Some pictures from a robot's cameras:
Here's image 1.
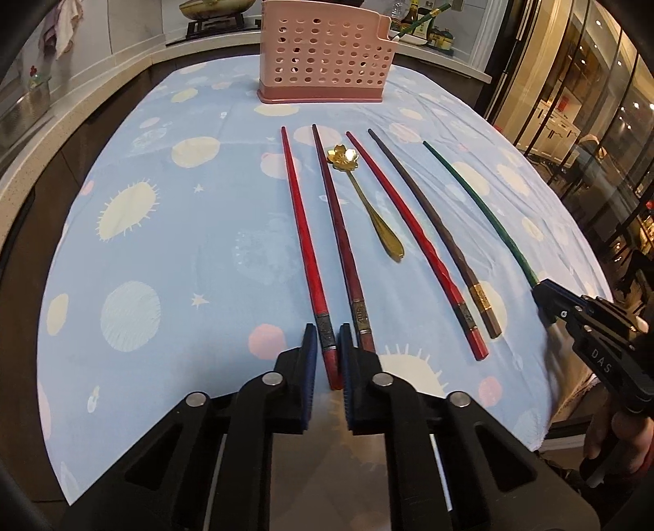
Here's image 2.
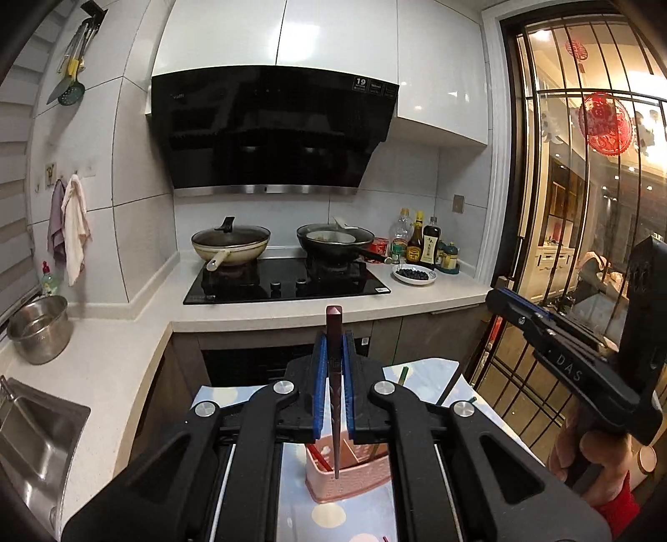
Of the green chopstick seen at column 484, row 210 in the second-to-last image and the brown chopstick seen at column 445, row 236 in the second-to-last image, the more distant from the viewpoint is the green chopstick.
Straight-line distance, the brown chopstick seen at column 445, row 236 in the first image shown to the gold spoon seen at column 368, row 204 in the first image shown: 6.5 centimetres.
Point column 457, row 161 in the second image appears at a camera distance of 121.6 centimetres.
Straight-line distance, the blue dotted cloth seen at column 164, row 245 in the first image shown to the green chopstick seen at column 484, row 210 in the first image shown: 27.7 centimetres.
